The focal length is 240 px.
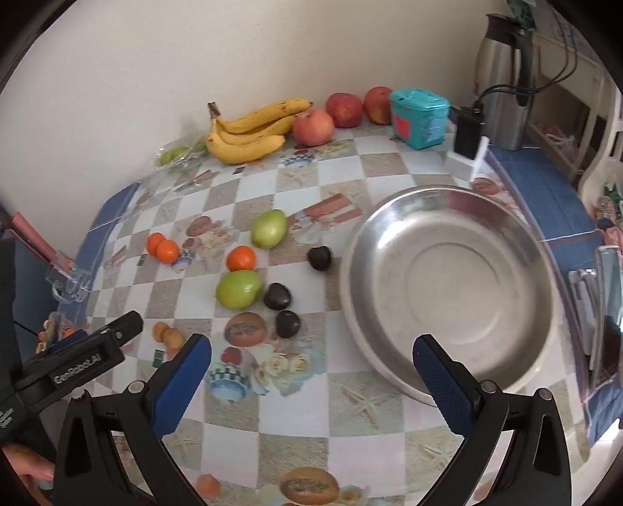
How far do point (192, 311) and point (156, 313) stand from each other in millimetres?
69

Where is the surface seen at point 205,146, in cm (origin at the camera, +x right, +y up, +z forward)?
(-24.0, 27.6, 45.6)

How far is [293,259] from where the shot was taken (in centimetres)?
27.0

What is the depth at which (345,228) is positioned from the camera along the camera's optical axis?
274 millimetres

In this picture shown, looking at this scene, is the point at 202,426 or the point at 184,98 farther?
the point at 184,98

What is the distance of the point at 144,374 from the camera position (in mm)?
235

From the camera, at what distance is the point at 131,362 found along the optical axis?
0.248m

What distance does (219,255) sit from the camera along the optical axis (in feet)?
0.989

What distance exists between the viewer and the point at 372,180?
30.3 centimetres

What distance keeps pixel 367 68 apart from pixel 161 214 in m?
0.508

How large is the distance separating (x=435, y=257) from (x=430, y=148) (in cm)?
21.6

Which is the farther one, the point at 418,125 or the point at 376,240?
the point at 418,125

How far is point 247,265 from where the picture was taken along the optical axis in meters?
0.256

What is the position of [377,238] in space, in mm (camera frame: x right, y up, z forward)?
(70, 31, 242)

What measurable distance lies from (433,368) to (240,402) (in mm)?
190

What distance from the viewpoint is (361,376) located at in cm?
19.1

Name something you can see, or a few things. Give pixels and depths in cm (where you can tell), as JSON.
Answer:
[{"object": "round steel basin", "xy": [447, 288], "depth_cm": 21.0}, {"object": "stainless-steel thermos jug", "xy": [502, 81]}]
